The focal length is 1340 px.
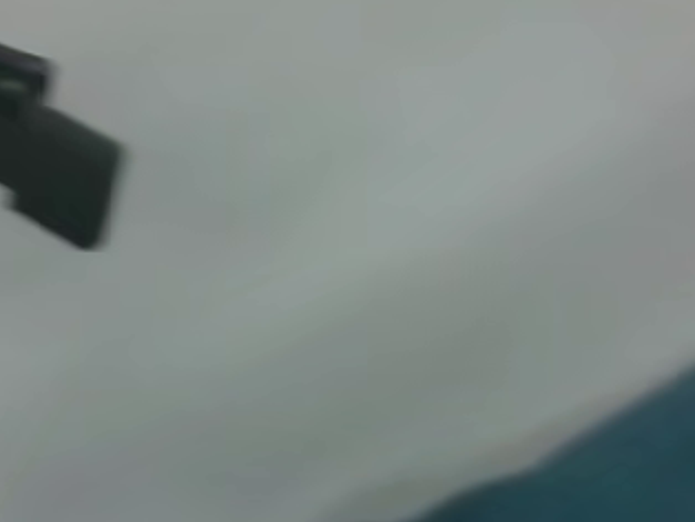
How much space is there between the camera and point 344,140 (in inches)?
15.98

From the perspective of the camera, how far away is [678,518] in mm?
287

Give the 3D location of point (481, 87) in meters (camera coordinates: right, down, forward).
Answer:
(0.039, -0.051, 0.407)

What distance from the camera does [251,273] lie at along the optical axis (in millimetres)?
375

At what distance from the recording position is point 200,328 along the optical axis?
1.198ft

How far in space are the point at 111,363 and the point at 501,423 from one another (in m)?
0.11

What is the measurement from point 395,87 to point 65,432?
5.82 inches

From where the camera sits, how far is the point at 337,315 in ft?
1.16

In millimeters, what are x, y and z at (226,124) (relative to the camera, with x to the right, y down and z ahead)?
(-38, -43, 426)

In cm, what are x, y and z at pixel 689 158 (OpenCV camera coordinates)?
(8.9, -2.6, 36.1)

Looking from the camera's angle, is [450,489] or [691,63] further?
[691,63]

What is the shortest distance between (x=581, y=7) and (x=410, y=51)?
0.05 m

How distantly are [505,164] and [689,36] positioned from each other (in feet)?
0.22

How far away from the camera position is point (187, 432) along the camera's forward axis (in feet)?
1.12

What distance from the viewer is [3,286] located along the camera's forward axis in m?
0.40

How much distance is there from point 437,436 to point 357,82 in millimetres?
144

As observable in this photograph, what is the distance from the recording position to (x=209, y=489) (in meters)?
0.33

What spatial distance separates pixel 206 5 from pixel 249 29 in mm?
26

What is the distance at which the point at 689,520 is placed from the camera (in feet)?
0.94

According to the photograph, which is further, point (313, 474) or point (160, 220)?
point (160, 220)
